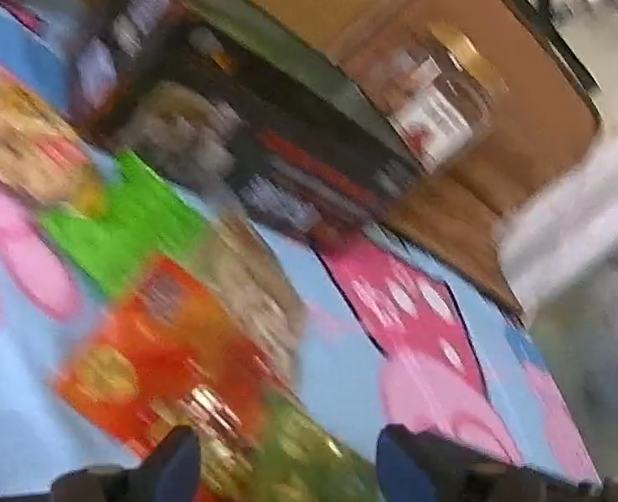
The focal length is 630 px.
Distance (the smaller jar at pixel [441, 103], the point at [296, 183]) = 22 centimeters
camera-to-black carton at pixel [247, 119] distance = 31 centimeters
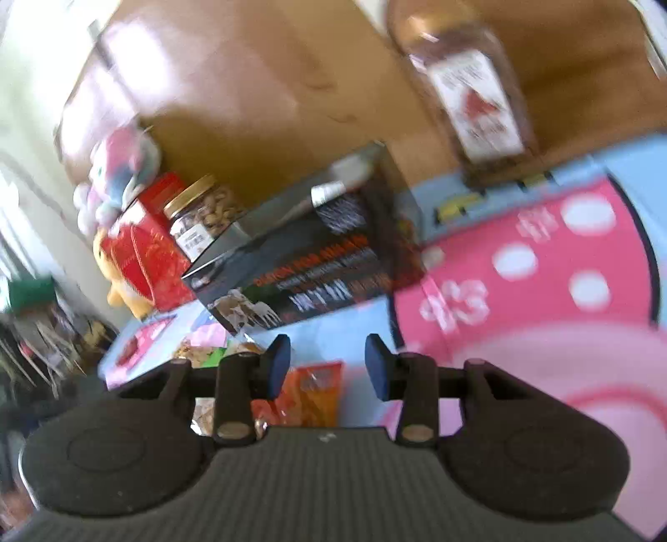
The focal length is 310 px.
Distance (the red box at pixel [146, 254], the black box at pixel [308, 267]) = 37 centimeters
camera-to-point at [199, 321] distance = 40 centimeters
